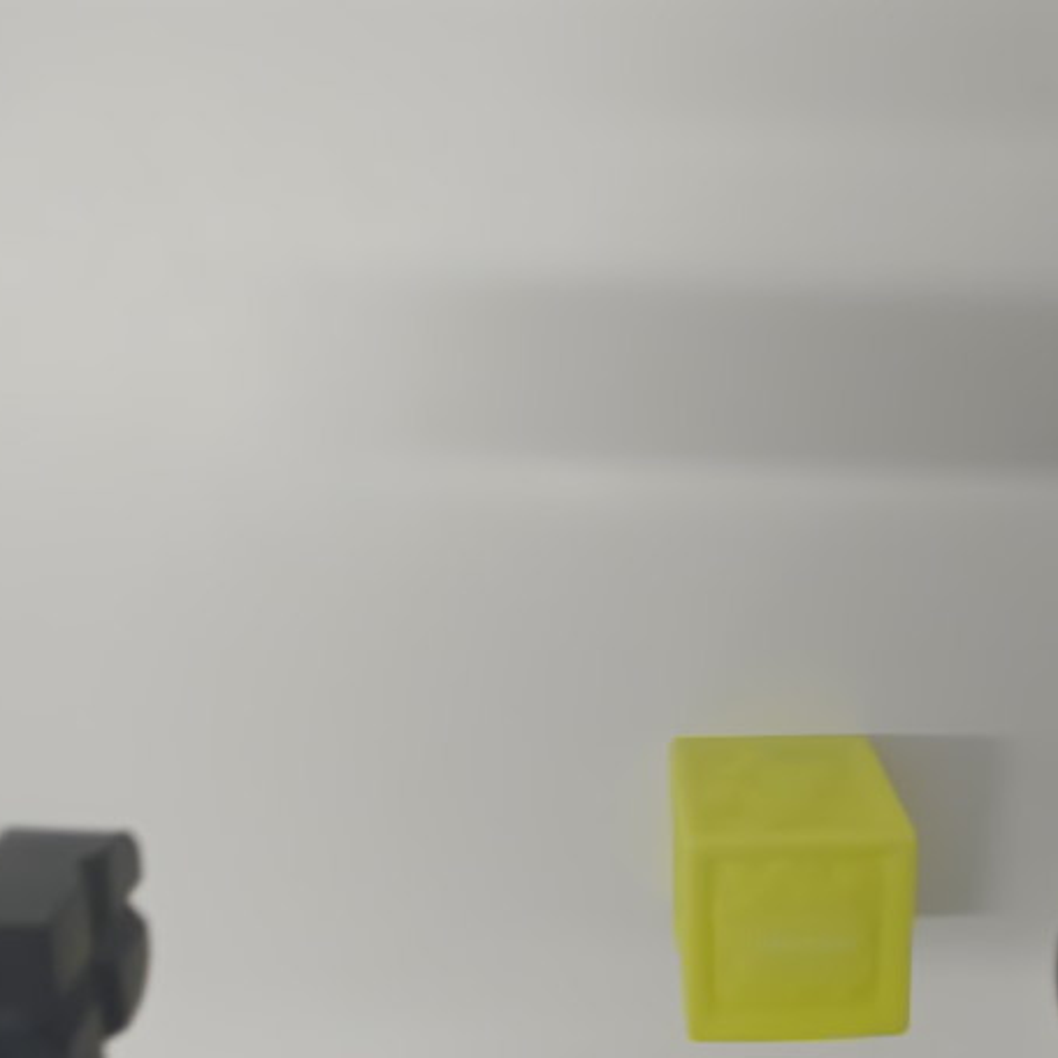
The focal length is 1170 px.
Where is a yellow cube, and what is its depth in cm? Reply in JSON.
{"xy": [794, 841], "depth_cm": 27.4}
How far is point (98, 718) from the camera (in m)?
0.318
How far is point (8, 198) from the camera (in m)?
0.281
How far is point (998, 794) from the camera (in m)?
0.329
